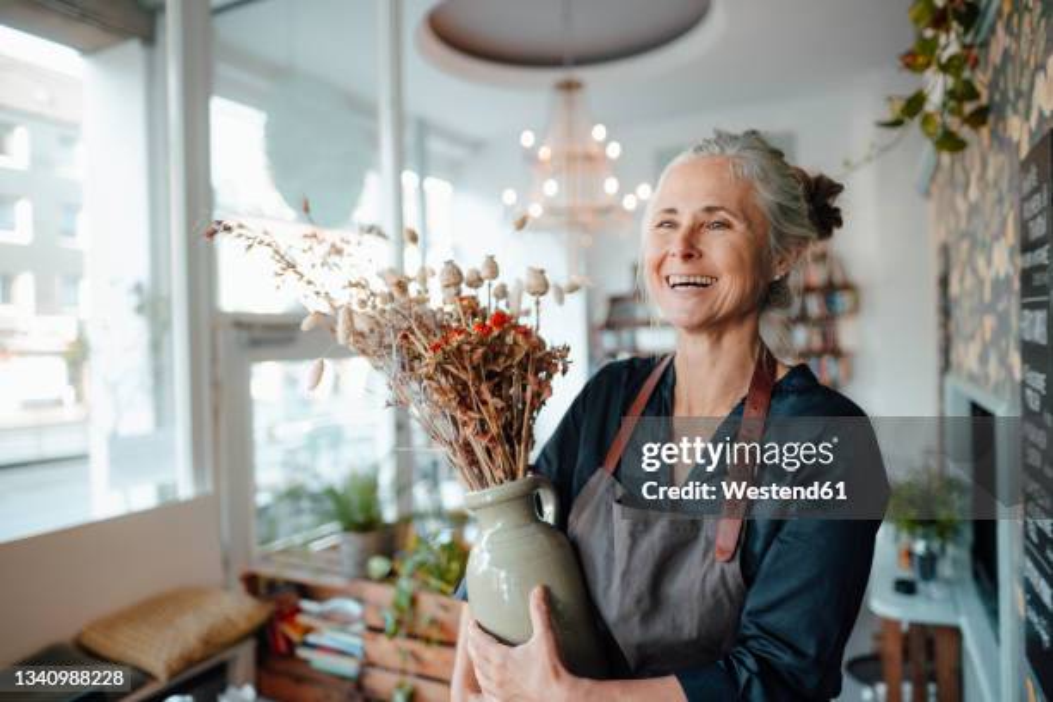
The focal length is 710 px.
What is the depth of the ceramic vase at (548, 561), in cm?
93.6
